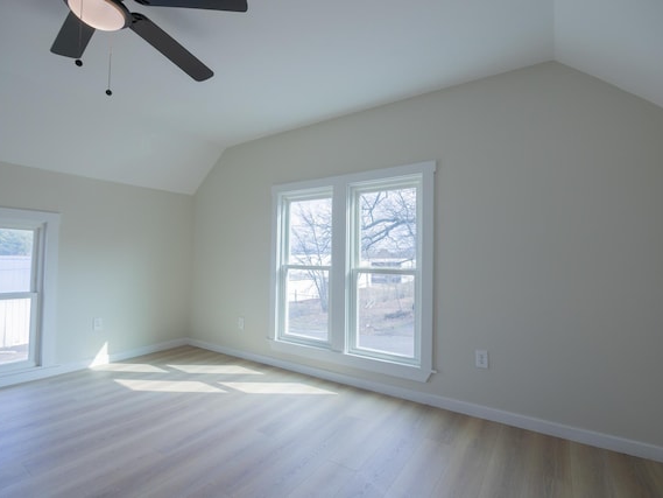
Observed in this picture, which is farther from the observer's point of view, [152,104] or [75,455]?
[152,104]

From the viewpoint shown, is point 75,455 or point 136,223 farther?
point 136,223

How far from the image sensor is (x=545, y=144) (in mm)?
2344

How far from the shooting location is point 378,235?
317cm

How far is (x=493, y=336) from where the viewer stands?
2504 mm

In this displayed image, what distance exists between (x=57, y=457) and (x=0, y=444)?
465 mm

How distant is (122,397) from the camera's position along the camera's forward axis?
2928mm

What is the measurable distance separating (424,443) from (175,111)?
3508mm

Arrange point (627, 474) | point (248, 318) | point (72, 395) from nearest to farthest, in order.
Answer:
point (627, 474), point (72, 395), point (248, 318)

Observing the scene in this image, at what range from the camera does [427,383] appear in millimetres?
2778

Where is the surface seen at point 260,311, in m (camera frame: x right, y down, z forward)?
(-0.81, 0.72, 3.91)

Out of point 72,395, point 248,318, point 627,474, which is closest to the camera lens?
point 627,474

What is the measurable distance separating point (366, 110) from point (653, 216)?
2.26 metres

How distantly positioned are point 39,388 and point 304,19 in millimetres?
3727

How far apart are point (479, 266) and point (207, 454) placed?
226cm

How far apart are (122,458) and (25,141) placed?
111 inches

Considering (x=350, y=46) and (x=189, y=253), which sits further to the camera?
(x=189, y=253)

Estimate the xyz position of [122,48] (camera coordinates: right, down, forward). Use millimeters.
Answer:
(-1387, -1334, 2286)

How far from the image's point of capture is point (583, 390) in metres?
2.19

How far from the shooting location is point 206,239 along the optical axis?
14.8 feet

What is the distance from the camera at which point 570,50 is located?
209cm

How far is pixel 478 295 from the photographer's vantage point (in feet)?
8.44

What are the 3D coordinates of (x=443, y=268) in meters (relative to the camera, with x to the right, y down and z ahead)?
(0.91, 0.16, 2.72)
